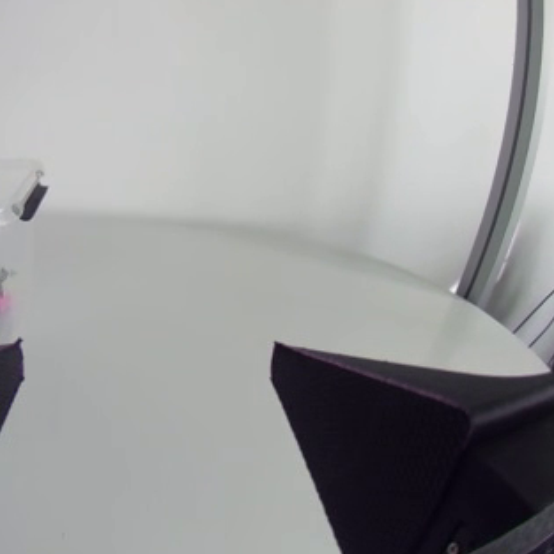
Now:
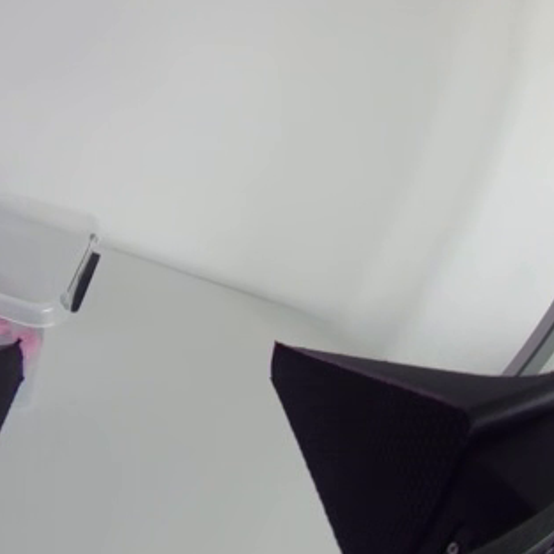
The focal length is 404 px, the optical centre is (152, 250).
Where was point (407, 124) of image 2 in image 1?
[307, 29]
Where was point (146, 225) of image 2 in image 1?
[97, 186]
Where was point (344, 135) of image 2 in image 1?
[251, 53]
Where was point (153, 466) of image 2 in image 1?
[141, 369]
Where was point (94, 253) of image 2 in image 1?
[41, 185]
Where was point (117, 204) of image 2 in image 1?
[66, 173]
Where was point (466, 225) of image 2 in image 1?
[395, 107]
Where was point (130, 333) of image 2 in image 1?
[99, 272]
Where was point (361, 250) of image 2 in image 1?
[302, 154]
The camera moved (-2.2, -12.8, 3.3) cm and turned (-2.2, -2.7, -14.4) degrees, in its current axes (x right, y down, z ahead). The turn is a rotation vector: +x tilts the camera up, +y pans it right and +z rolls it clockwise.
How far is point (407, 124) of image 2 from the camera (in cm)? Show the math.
Same point in image 1: (307, 29)
Lens distortion: too large to triangulate
Estimated depth ~ 54.5 cm
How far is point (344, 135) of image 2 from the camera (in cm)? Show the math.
Same point in image 1: (251, 53)
Lens distortion: too large to triangulate
Estimated depth ~ 58.4 cm
